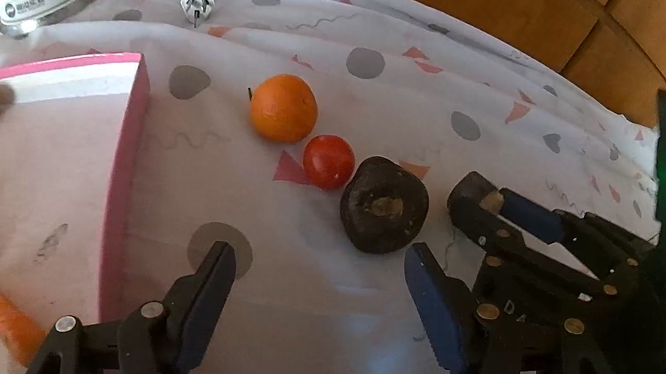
measured depth of the orange at (283, 103) (millimeters)	168
the dark avocado-like fruit at (383, 206) breadth (millimeters)	44
the orange at (283, 103) width across (millimeters)	38
